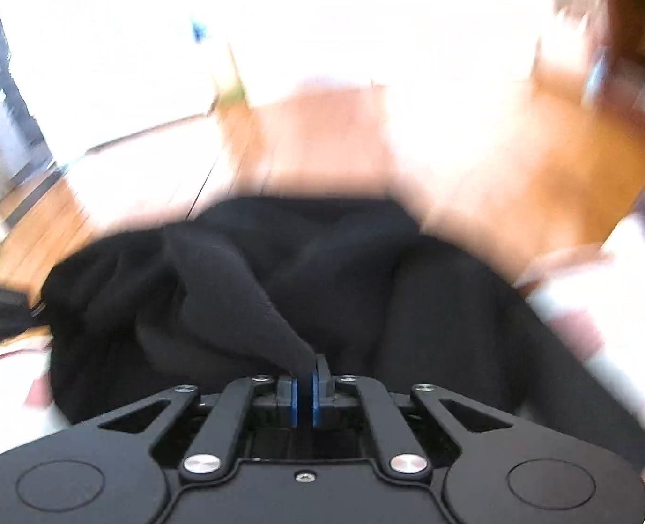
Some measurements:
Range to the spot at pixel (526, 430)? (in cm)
6.1 cm.
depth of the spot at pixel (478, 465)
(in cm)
5.2 cm.
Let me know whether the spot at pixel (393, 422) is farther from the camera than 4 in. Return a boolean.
False
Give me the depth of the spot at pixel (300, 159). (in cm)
46.3 cm.
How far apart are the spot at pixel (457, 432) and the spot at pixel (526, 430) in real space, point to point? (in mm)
17 mm.
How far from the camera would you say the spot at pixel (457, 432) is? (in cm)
6.4 cm.
